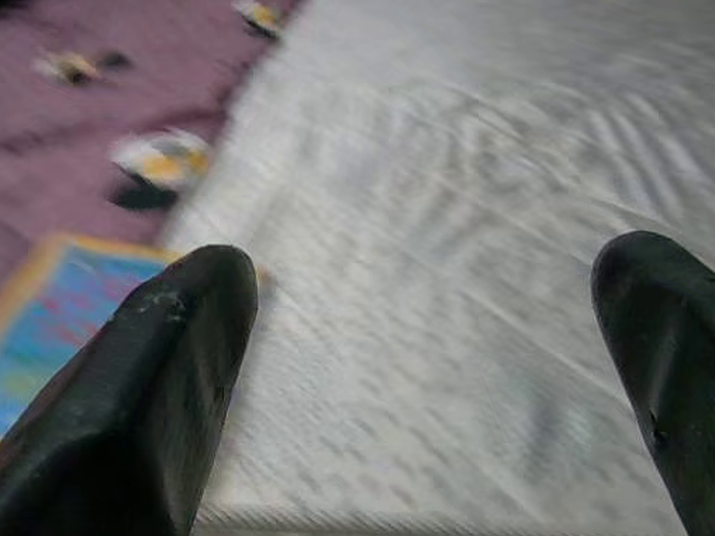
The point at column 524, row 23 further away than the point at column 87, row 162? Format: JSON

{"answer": true}

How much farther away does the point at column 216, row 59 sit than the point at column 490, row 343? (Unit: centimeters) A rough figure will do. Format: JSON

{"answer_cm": 40}

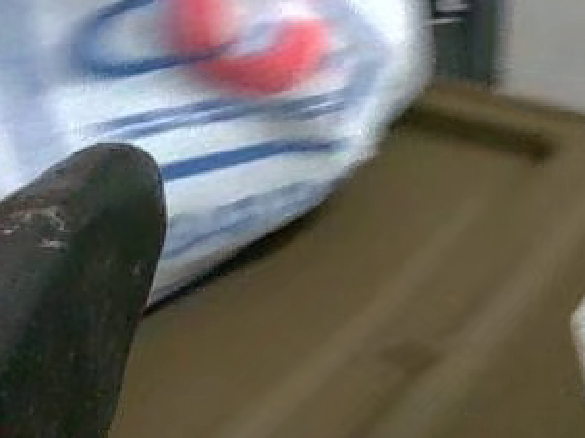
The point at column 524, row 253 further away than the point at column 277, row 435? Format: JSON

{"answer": true}

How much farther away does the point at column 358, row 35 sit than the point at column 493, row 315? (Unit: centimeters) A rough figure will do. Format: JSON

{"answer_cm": 6}

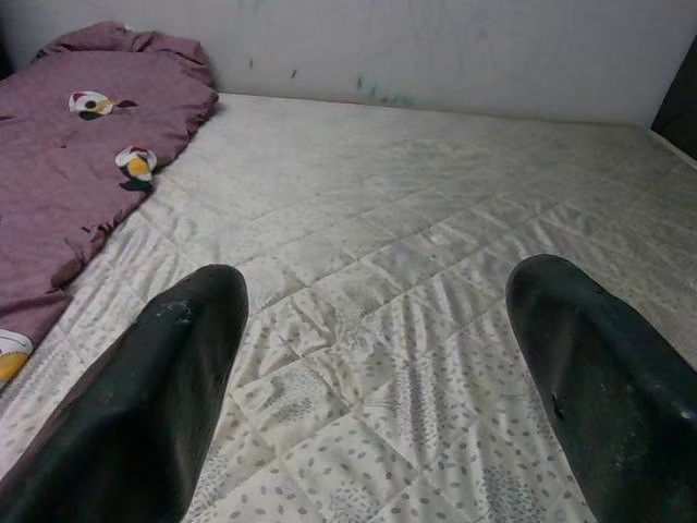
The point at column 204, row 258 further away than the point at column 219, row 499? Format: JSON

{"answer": true}

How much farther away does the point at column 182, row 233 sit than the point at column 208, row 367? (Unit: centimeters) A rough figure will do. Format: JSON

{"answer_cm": 62}

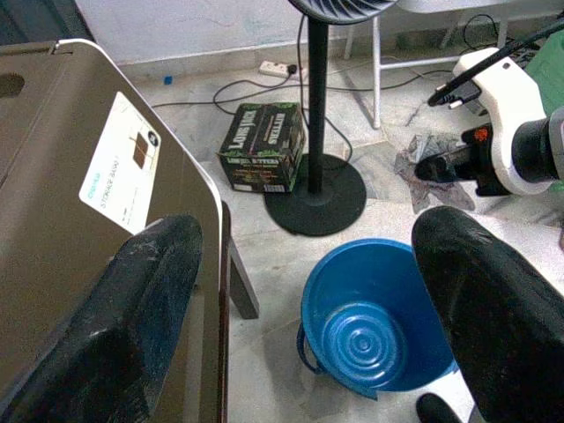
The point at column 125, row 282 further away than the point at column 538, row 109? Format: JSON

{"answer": false}

